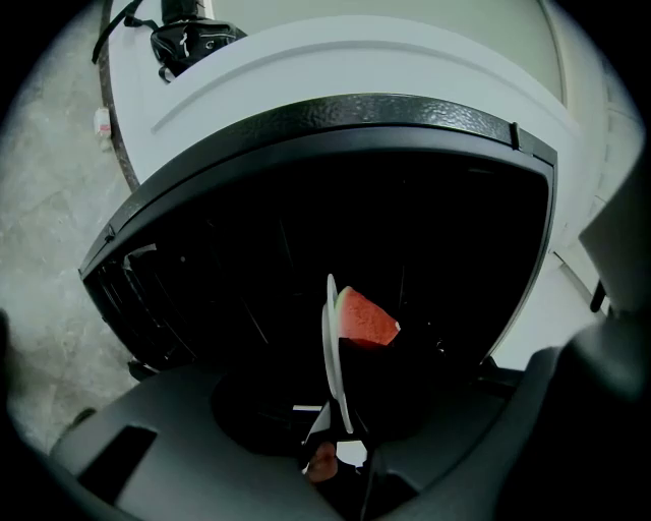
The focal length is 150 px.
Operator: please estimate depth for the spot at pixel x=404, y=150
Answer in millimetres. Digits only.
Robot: 78
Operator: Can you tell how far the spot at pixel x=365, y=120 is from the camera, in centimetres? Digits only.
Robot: 6.3
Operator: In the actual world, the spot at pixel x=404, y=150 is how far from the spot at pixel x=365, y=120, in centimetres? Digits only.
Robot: 3.3
